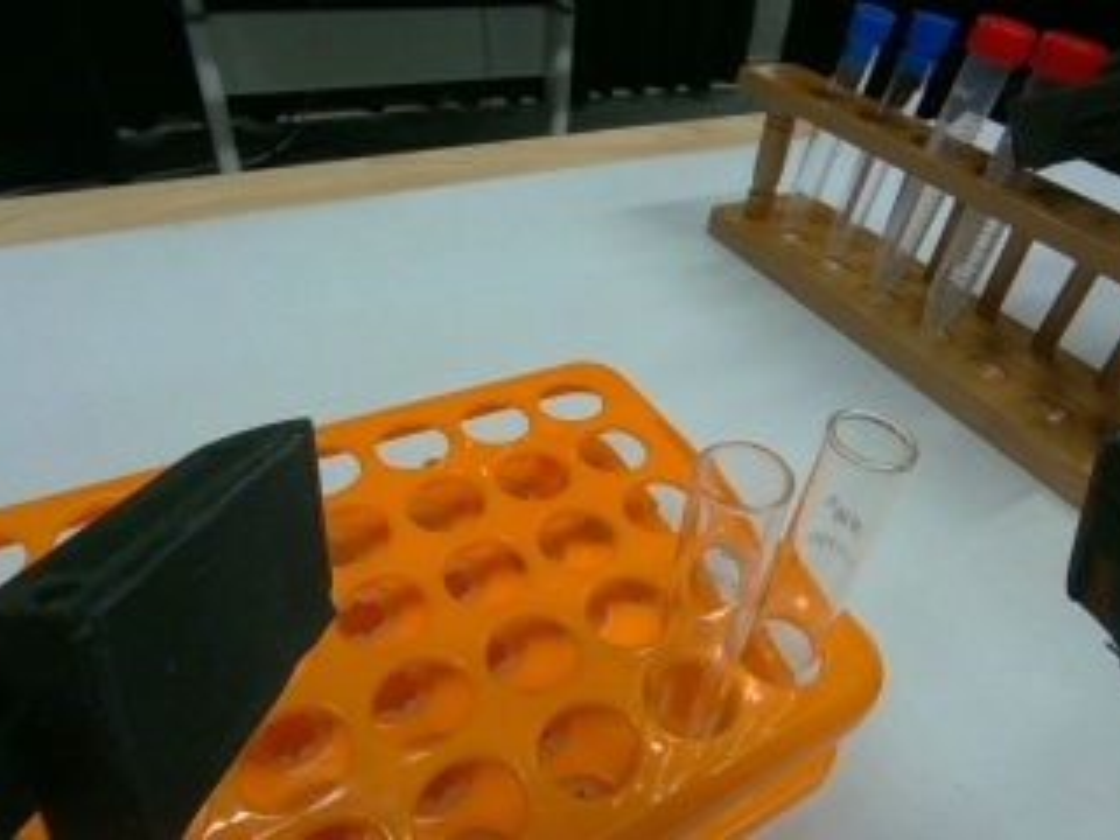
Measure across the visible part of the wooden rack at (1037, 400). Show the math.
Real size ≈ 8.9 cm
Edge pixels: (935, 399), (1036, 180)
Size in pixels = √((1036 - 935)² + (399 - 180)²) = 241 px
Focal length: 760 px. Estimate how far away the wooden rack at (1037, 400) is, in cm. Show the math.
Depth = focal length · real size / size in pixels = 760 · 8.9 / 241 = 28.1 cm
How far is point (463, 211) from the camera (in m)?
0.395
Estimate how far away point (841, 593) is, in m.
0.148
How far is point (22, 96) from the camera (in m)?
1.370
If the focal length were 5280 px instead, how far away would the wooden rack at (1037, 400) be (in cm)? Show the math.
Depth = focal length · real size / size in pixels = 5280 · 8.9 / 241 = 195.0 cm
